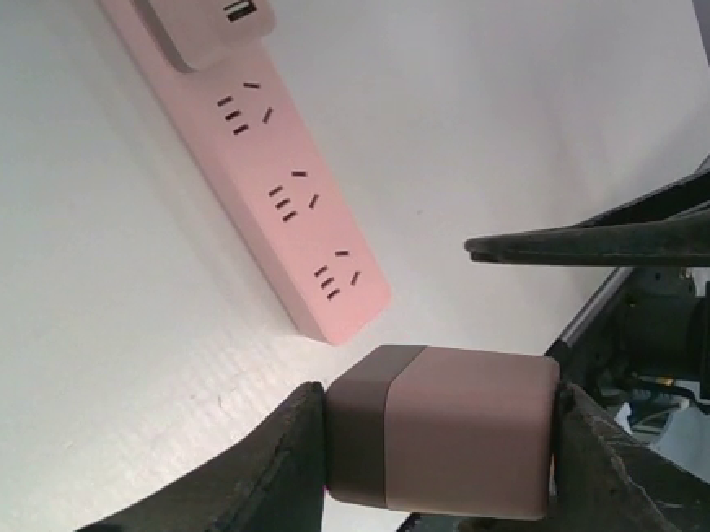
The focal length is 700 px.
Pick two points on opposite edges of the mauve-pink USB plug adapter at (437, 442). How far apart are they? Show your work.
True size ≈ 3.5 cm
Edge pixels: (432, 512), (446, 349)
Size in the image = √((446 − 432)² + (512 − 349)²) = 164 px
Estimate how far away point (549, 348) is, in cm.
49.1
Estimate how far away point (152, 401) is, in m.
0.299
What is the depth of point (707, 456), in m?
0.642
